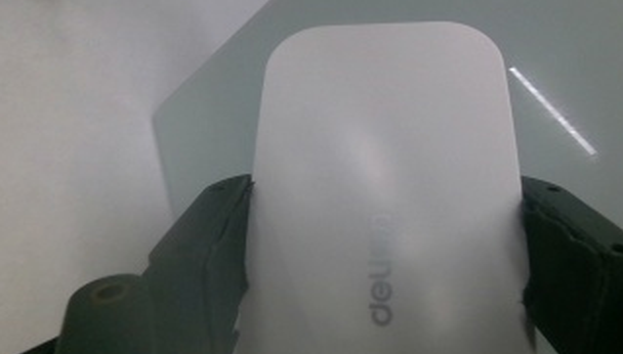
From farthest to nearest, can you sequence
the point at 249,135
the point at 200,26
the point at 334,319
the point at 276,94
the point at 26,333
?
the point at 200,26
the point at 249,135
the point at 26,333
the point at 276,94
the point at 334,319

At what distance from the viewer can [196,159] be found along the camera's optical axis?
0.191 metres

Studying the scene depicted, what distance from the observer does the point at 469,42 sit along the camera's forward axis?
0.096m

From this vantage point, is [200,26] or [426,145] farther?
[200,26]

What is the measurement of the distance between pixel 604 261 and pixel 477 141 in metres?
0.034

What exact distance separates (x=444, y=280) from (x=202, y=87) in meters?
0.159

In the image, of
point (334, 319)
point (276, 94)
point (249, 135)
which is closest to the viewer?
point (334, 319)

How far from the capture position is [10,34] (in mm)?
210

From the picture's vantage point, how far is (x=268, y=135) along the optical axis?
0.306 feet

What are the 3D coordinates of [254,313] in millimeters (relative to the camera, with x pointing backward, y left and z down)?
(-81, 11, 26)

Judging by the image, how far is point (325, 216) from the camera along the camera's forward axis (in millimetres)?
83

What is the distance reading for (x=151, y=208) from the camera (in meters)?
0.187

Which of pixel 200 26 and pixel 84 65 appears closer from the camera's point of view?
pixel 84 65

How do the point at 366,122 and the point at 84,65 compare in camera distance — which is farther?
the point at 84,65

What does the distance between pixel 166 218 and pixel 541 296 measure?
6.09 inches

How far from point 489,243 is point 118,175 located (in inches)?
6.40

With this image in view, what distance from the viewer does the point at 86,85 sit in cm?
21.3

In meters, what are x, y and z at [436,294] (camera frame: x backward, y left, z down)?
(-0.074, -0.022, 0.021)

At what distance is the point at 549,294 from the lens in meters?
0.070

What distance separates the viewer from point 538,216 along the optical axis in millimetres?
74

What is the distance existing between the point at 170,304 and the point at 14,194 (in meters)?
0.134

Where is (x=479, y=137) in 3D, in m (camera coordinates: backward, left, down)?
(-0.086, -0.035, -0.008)

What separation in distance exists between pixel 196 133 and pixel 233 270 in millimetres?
130
